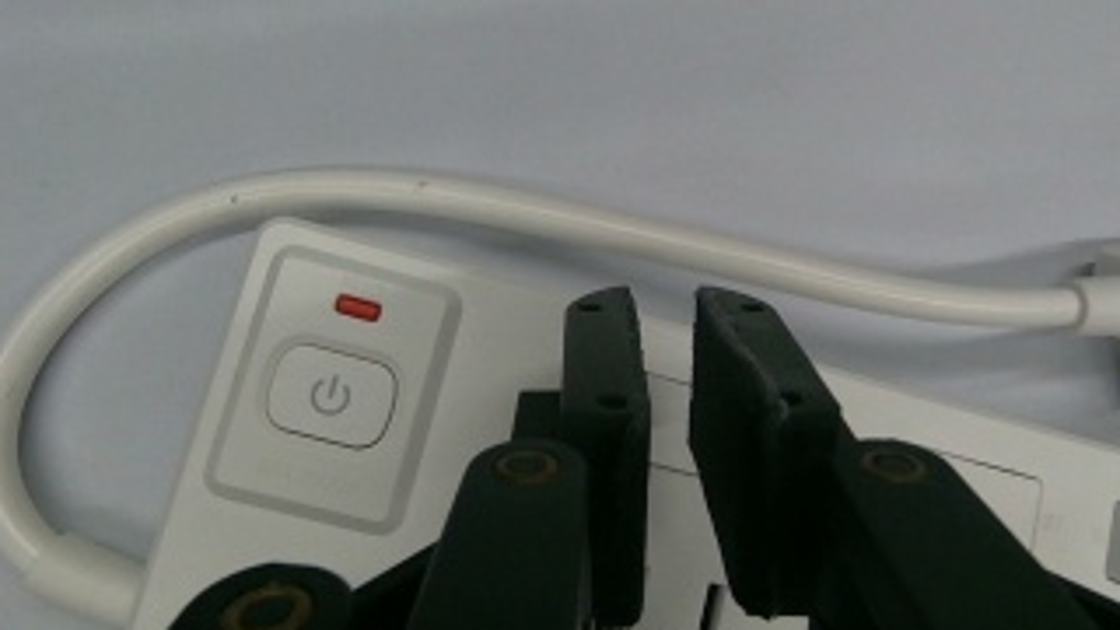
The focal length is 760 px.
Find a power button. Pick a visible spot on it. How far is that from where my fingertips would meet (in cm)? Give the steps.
Where the fingertips would meet: pixel (680, 360), depth: about 11.2 cm
Power button: pixel (330, 390), depth: about 11.2 cm
Ahead = object depth - fingertip depth = 11.2 - 11.2 = 0.0 cm
Right of the fingertips: about -5.1 cm
Down from the fingertips: about 0.4 cm
Distance = sqrt(ahead^2 + right^2 + down^2) = sqrt(0.0^2 + (-5.1)^2 + 0.4^2) = 5.1 cm
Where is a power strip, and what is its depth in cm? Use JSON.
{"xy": [383, 355], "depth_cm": 11.4}
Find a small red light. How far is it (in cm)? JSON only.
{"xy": [351, 306], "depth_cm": 11.4}
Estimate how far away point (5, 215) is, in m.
0.133
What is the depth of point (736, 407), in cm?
8.5
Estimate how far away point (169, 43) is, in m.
0.141
